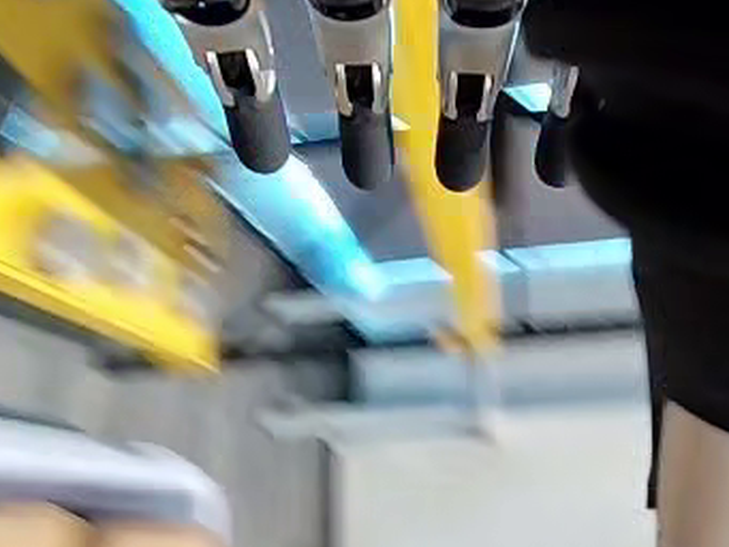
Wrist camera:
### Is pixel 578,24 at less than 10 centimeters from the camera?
Yes.

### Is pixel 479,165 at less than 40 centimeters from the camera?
Yes.

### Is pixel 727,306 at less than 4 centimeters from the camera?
No.

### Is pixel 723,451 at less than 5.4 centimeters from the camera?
No.

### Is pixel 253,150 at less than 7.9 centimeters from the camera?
No.

